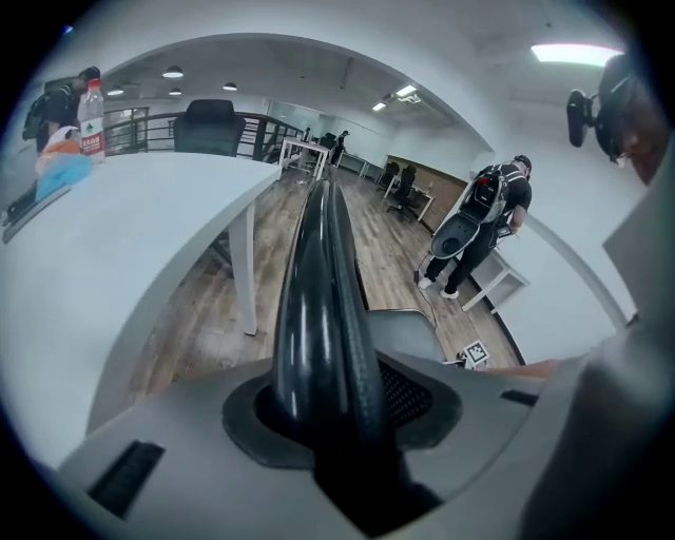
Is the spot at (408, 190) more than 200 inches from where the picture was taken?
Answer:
No
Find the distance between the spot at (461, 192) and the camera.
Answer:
2.796 meters
